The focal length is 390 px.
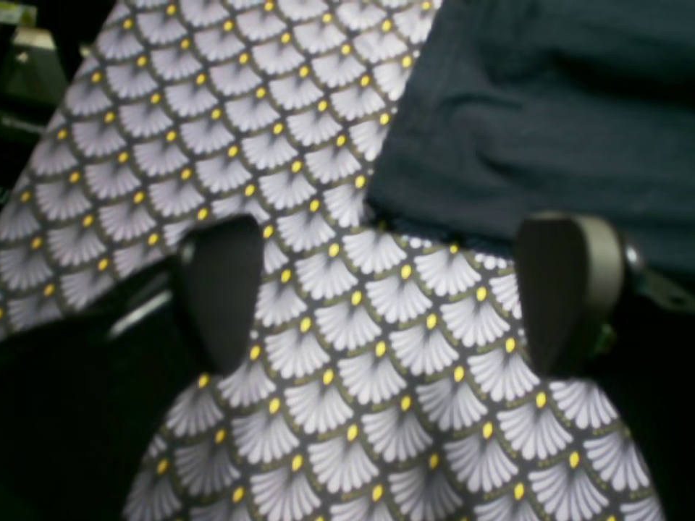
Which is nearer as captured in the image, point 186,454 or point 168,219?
point 186,454

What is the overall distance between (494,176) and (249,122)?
0.143 metres

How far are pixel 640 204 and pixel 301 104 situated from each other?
0.192 meters

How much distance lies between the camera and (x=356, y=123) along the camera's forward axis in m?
0.224

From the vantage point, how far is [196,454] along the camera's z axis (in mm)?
191

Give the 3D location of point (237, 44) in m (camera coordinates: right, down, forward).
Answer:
(-0.066, -0.132, 0.251)

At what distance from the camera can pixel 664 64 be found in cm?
19.6

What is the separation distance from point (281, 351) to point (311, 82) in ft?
0.507

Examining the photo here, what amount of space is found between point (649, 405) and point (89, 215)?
265 mm

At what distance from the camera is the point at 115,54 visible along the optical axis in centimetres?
25.9

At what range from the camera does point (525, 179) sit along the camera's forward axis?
197 millimetres

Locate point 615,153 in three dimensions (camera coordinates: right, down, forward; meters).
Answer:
(0.141, -0.057, 0.193)

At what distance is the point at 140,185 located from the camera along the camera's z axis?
236 mm

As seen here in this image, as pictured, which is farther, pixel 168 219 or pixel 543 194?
pixel 168 219

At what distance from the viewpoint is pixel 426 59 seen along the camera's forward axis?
0.224 m

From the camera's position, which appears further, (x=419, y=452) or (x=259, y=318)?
(x=259, y=318)

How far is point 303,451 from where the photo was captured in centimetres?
18.4

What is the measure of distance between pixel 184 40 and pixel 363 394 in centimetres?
23.7

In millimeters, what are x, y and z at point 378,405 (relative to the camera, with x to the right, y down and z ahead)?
(15, 68, 183)

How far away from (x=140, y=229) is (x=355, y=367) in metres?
0.140

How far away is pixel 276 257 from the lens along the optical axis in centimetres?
21.2
